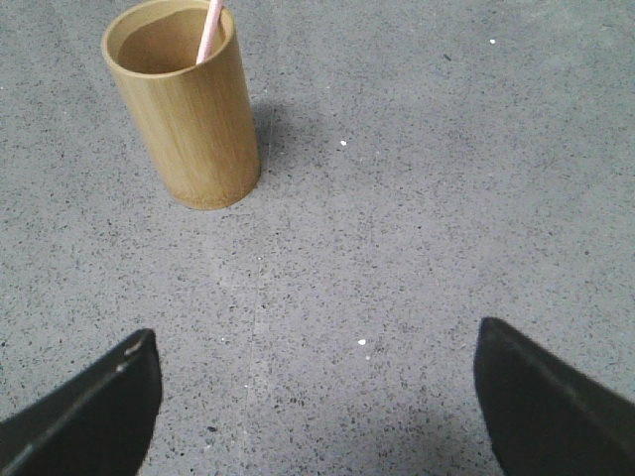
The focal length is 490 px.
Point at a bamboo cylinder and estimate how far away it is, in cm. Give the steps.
Pixel: (190, 109)
Edges: (131, 114), (247, 92)
Apparent size = √((247 - 131)² + (114 - 92)²) = 118 px
Real size ≈ 7.5 cm
Distance = focal length · real size / apparent size = 490 · 7.5 / 118 = 31.1 cm
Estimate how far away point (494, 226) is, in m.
0.37
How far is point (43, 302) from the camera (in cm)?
34.2
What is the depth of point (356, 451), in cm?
28.2
